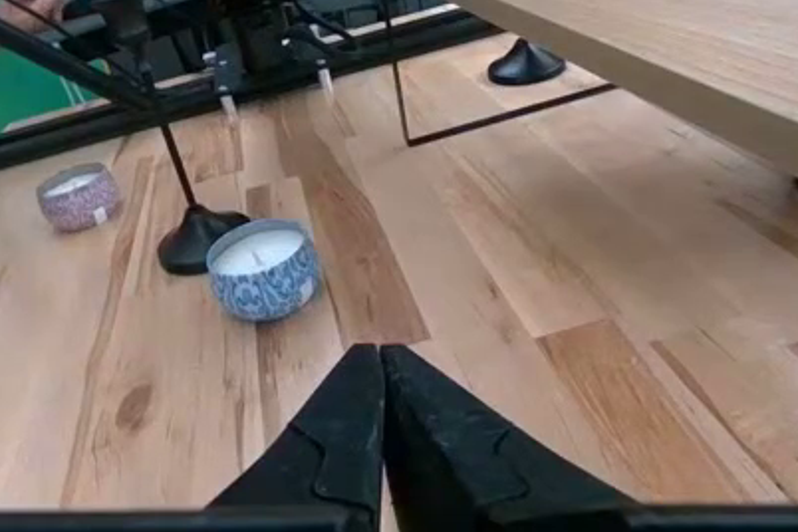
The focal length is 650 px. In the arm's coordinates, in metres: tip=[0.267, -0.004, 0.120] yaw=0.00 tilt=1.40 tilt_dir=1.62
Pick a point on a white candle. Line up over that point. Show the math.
White candle: pixel (263, 249)
Spot straight below the gripper: below the picture
Offset right in the picture ≈ -0.073 m
Offset up in the picture ≈ 0.235 m
Picture right, in the arm's axes = (cos(yaw), sin(yaw)) = (cos(0.00), sin(0.00)) = (1.000, 0.000)
Picture up, in the arm's axes = (-sin(yaw), cos(yaw)) = (0.000, 1.000)
Move = offset right × picture right + offset up × picture up = -0.073 × (1.000, 0.000) + 0.235 × (0.000, 1.000) = (-0.073, 0.235) m
Goal = tip + move = (0.267, -0.004) + (-0.073, 0.235) = (0.194, 0.231) m
Length of the move = √((-0.073)² + 0.235²) = 0.246 m
Lined up before moving (within 0.02 m)? 0.246 ≥ 0.02, so no
